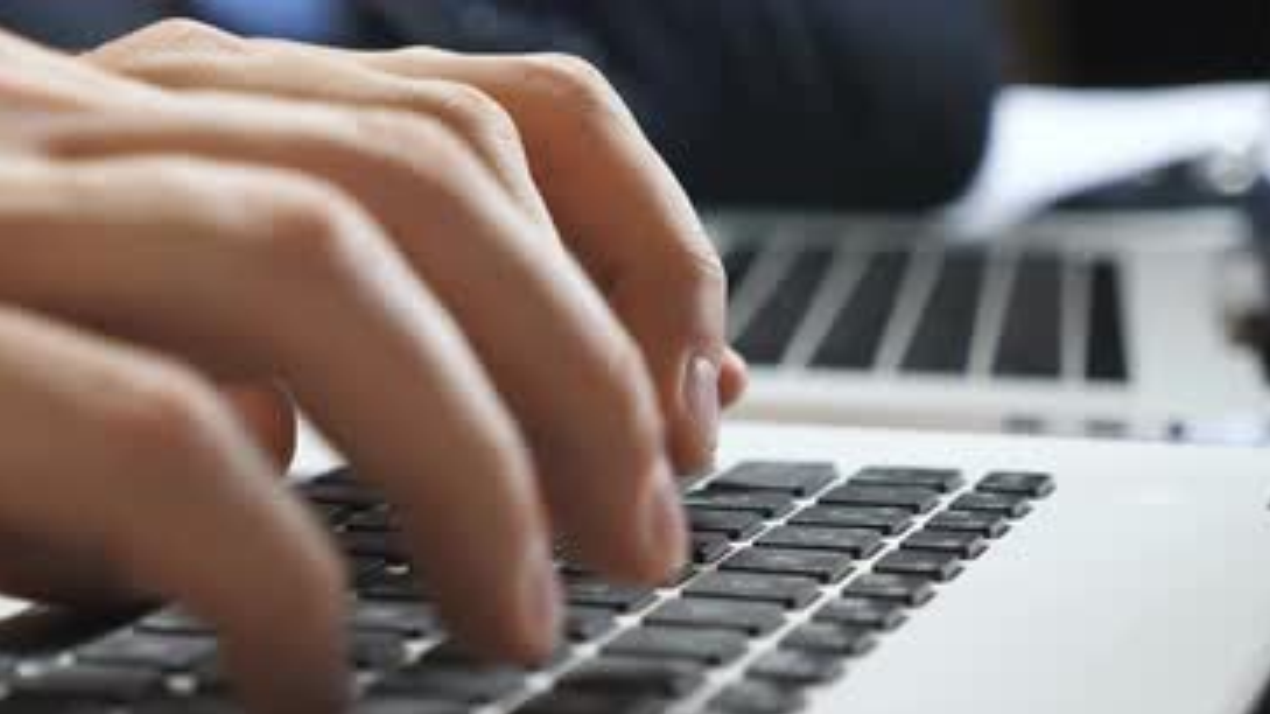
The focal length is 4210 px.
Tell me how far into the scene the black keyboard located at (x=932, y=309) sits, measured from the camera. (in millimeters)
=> 1100 millimeters
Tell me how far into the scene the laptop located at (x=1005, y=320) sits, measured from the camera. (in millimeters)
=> 1062 millimeters
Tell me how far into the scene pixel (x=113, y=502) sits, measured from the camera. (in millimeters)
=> 531 millimeters
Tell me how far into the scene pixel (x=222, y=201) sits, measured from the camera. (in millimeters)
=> 564 millimeters
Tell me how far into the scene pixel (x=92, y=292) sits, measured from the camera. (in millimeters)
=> 563 millimeters
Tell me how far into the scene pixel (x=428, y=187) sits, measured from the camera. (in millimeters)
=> 597 millimeters
